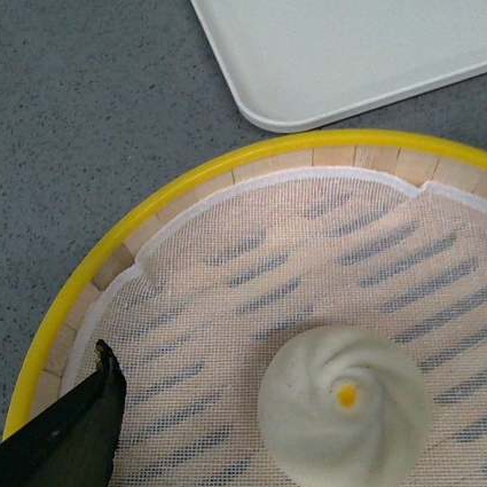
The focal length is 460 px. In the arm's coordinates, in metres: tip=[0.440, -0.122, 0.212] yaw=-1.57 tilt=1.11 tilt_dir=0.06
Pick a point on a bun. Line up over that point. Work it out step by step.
Bun: at (345, 410)
Going straight down, the gripper lands at: (312, 430)
Error right in the picture ≈ 0.010 m
Error up in the picture ≈ 0.005 m
Picture right, in the arm's axes = (cos(yaw), sin(yaw)) = (cos(-1.57), sin(-1.57)) = (0.001, -1.000)
Picture up, in the arm's axes = (-sin(yaw), cos(yaw)) = (1.000, 0.001)
Move = error right * picture right + error up * picture up = 0.010 * (0.001, -1.000) + 0.005 * (1.000, 0.001) = (0.005, -0.010) m
Target = tip + move = (0.440, -0.122) + (0.005, -0.010) = (0.445, -0.132) m
Length of the move = sqrt(0.005^2 + (-0.010)^2) = 0.011 m
Lined up before the move (within 0.02 m)? 0.011 < 0.02, so yes
